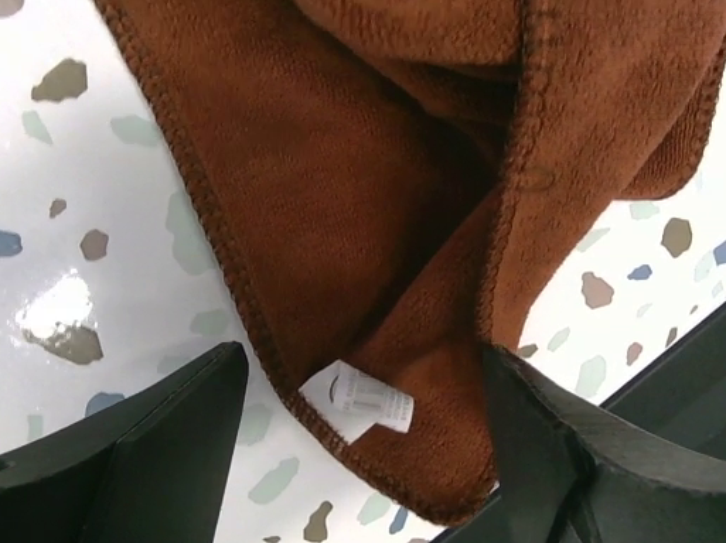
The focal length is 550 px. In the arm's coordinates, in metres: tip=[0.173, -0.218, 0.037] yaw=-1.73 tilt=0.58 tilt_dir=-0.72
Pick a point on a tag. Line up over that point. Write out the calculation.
Tag: at (360, 402)
Spot straight below the gripper: (340, 317)
Gap right in the picture: about 0.003 m
Gap up in the picture: about -0.023 m
Picture right, in the arm's axes = (cos(yaw), sin(yaw)) = (cos(-1.73), sin(-1.73)) = (-0.159, -0.987)
Picture up, in the arm's axes = (-sin(yaw), cos(yaw)) = (0.987, -0.159)
Move = gap right * picture right + gap up * picture up = 0.003 * (-0.159, -0.987) + (-0.023) * (0.987, -0.159) = (-0.023, 0.001) m
Target = tip + move = (0.173, -0.218) + (-0.023, 0.001) = (0.150, -0.217) m
Length of the move = sqrt((-0.023)^2 + 0.001^2) = 0.023 m
Lined up to begin with (within 0.02 m)? 0.023 >= 0.02, so no
